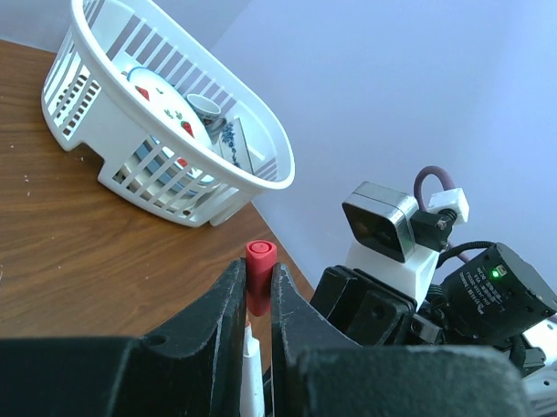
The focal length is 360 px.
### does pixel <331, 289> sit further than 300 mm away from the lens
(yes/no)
No.

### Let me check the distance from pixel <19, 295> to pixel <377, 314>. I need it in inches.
About 13.1 in.

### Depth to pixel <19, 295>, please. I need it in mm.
About 334 mm.

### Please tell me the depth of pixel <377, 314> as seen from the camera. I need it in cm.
About 20.1 cm.

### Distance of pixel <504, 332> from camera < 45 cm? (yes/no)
Yes.

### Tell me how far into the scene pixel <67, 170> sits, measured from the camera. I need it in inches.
About 18.3 in.

